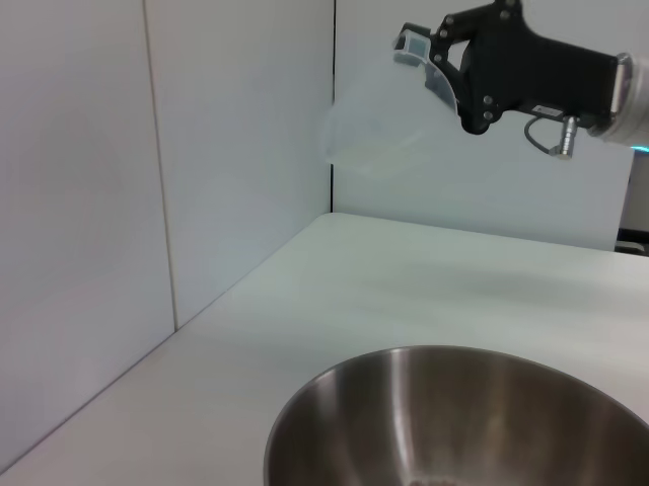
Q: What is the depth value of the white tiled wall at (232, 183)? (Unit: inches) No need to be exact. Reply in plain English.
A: The white tiled wall at (232, 183) sits about 26 in away.
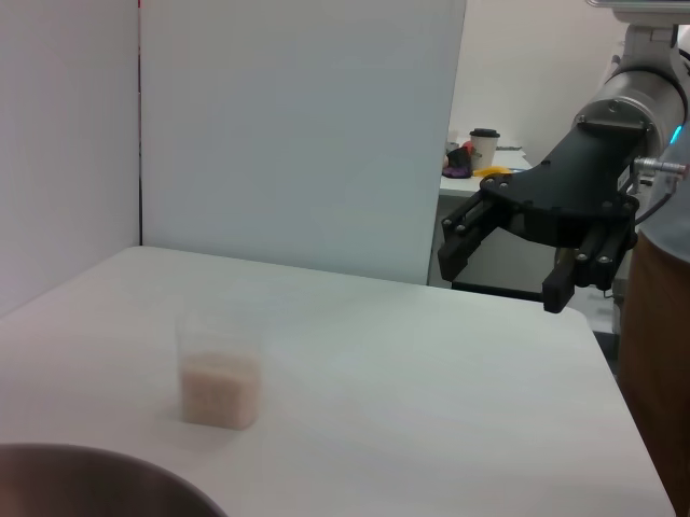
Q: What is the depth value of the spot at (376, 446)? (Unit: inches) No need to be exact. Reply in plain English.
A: The spot at (376, 446) sits about 19 in away.
